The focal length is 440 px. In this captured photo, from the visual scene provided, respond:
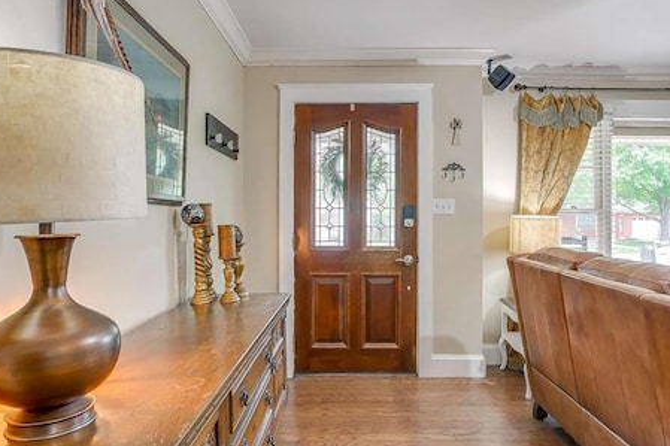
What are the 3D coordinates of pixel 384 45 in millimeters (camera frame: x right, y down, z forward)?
(357, -1262, 3117)

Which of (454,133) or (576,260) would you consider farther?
(454,133)

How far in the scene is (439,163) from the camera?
323 cm

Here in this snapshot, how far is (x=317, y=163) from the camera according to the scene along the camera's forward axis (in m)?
3.30

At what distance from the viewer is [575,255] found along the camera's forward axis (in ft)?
7.02

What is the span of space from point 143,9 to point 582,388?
2.40m

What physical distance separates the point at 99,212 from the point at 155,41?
122 cm

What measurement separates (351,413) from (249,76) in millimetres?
2436

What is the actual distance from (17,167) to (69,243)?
21 centimetres

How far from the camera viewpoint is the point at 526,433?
2389 millimetres

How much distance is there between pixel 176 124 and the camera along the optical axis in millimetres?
1909

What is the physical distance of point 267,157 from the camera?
10.9 feet

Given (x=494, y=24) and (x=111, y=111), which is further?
(x=494, y=24)

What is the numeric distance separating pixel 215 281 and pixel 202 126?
86 centimetres

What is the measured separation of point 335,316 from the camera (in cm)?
332

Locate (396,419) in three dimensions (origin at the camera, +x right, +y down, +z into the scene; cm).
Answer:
(36, 114, 258)

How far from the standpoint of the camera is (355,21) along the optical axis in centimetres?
275

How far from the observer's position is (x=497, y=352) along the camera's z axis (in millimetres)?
3525

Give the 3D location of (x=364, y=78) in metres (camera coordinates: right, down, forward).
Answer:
(0.23, -1.07, 3.26)

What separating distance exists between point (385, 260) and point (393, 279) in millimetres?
156

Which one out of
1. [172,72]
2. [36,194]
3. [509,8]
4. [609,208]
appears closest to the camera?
[36,194]

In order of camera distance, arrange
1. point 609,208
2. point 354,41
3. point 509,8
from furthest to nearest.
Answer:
1. point 609,208
2. point 354,41
3. point 509,8
